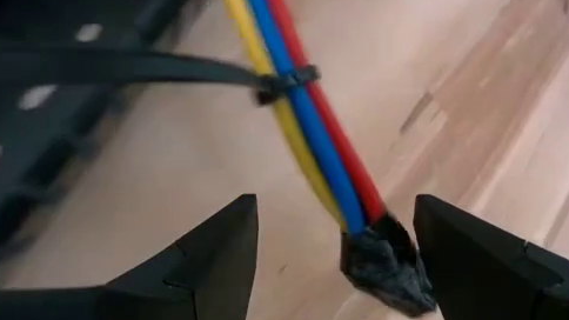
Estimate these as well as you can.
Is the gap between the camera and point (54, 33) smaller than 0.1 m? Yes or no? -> no
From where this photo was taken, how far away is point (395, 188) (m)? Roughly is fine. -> 0.18 m
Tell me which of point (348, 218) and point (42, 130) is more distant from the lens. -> point (42, 130)
